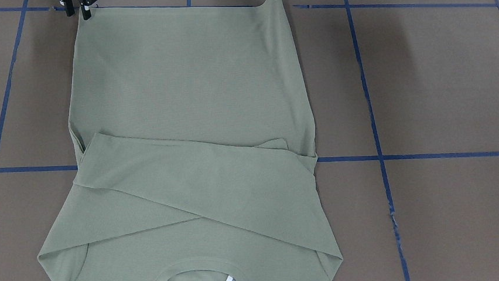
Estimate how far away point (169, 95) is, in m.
0.891
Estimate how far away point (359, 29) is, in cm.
99.7
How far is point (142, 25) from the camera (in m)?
0.967
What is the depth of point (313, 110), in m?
0.884
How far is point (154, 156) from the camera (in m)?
0.827
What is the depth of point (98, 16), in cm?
96.9
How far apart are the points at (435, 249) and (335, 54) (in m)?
0.461
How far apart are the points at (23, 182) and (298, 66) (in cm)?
62.1
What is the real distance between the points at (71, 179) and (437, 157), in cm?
76.0
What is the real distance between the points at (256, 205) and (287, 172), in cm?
9.1
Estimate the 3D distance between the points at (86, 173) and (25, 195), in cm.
12.6
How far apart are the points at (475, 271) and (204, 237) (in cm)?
52.0
